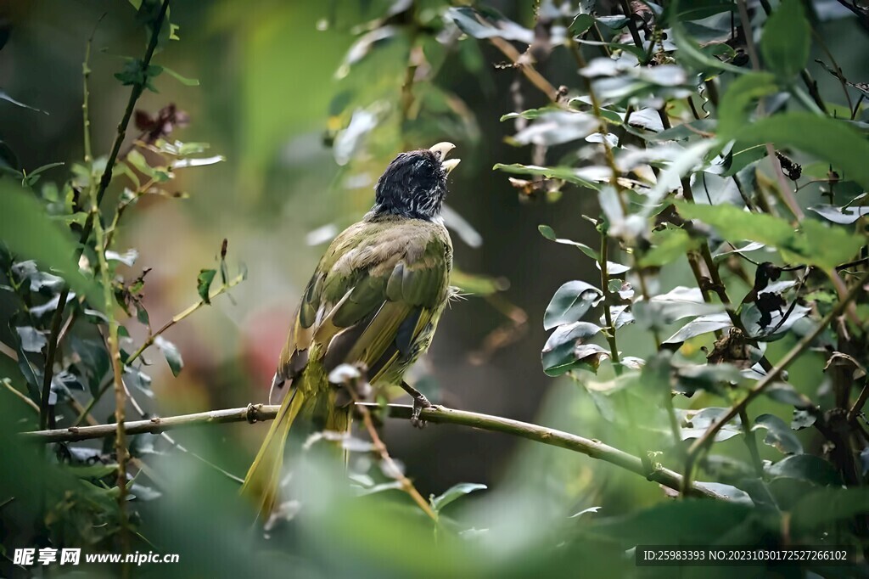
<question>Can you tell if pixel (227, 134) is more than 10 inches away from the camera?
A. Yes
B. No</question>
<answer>A</answer>
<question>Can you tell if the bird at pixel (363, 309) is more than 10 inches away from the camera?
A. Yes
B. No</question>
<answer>A</answer>
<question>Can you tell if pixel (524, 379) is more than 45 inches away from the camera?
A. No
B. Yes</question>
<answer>A</answer>
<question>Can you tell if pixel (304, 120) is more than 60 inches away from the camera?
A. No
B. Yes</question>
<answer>A</answer>
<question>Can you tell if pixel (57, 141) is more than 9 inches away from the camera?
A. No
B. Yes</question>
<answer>B</answer>
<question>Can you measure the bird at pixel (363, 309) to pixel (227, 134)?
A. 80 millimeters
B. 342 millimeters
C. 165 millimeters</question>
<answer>C</answer>
